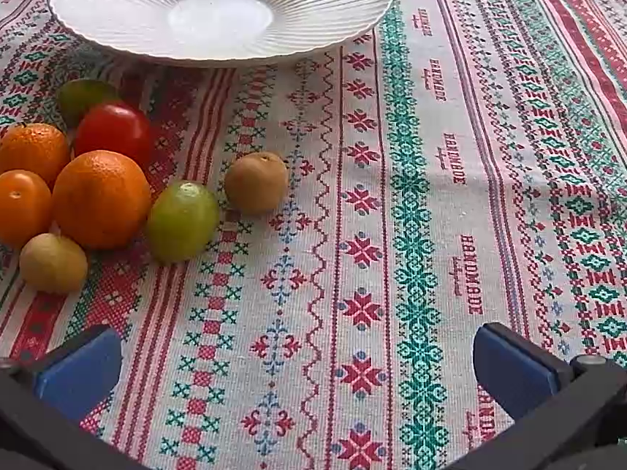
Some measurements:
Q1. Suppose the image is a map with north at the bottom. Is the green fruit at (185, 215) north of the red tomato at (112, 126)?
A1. Yes.

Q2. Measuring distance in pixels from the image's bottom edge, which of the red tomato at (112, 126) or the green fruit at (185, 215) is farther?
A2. The red tomato.

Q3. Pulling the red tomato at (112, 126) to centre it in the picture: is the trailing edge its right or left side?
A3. Left.

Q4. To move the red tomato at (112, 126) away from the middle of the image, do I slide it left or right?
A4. Left.

